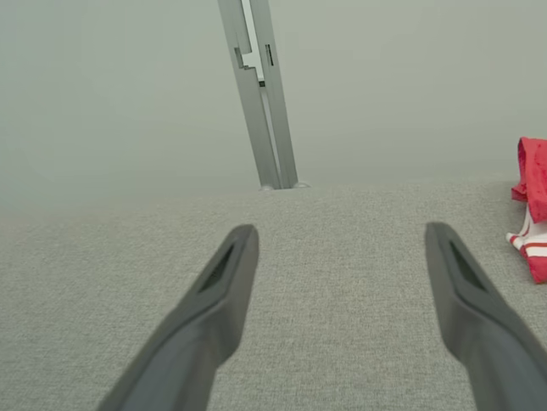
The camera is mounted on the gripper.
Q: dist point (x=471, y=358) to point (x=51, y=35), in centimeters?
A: approximately 91 centimeters
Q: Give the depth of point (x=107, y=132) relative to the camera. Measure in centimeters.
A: approximately 87 centimeters
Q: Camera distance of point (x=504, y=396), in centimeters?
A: approximately 6 centimeters
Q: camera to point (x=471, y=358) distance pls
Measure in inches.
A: approximately 3 inches
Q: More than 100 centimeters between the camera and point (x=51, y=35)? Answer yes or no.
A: no
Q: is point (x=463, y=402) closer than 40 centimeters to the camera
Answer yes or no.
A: yes
